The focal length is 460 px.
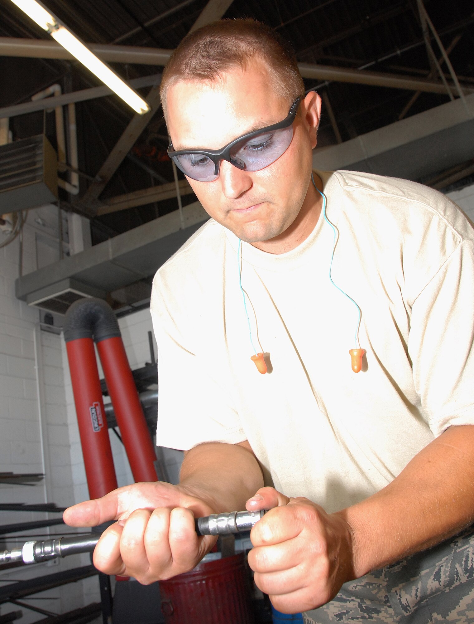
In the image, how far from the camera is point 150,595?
300 cm

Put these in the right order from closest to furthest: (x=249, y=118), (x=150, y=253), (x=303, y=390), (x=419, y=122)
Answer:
(x=249, y=118)
(x=303, y=390)
(x=419, y=122)
(x=150, y=253)

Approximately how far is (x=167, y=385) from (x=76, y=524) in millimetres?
556

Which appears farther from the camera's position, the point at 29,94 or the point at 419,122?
the point at 29,94

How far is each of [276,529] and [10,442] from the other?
4.10 m

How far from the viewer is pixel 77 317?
3.88 metres

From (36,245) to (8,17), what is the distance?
2.14m

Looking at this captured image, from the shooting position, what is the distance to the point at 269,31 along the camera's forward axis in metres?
1.18

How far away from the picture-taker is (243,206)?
1082mm

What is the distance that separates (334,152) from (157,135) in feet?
8.56

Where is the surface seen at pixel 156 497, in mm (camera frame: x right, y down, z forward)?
(-155, 358, 888)

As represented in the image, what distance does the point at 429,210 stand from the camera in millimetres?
1060

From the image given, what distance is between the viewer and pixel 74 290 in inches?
171

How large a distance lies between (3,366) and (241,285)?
3.72 m

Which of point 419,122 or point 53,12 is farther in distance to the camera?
point 53,12

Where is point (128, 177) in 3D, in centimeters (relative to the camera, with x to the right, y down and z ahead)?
(-141, -174, 594)

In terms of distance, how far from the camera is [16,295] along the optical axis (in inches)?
182

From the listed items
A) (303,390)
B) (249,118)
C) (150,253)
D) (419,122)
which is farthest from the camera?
(150,253)

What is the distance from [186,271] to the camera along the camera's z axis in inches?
54.2

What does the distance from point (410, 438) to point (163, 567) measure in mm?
680

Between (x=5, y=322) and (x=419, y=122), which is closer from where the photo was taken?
(x=419, y=122)

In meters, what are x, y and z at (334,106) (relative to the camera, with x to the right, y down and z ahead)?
(1.21, -2.55, 5.69)

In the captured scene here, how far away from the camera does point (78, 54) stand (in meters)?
2.86
